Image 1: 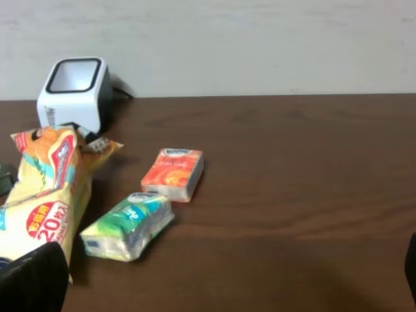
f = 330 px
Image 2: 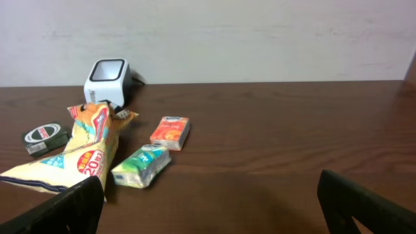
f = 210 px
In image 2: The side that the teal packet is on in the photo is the left.
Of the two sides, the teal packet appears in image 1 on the left.
